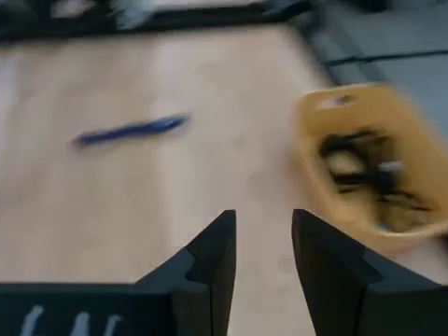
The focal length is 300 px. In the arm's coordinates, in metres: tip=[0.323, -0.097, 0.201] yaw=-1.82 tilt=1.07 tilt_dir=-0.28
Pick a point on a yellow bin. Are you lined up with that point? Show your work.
Yellow bin: pixel (339, 110)
Going straight down, the gripper lands: below the picture
Error right in the picture ≈ 0.136 m
Error up in the picture ≈ 0.261 m
Picture right, in the arm's axes = (cos(yaw), sin(yaw)) = (cos(-1.82), sin(-1.82)) = (-0.247, -0.969)
Picture up, in the arm's axes = (-sin(yaw), cos(yaw)) = (0.969, -0.247)
Move = error right × picture right + error up × picture up = 0.136 × (-0.247, -0.969) + 0.261 × (0.969, -0.247) = (0.219, -0.196) m
Goal = tip + move = (0.323, -0.097) + (0.219, -0.196) = (0.542, -0.293) m
Length of the move = √(0.219² + (-0.196)²) = 0.294 m
Lined up (within 0.02 m)? 0.294 ≥ 0.02, so no
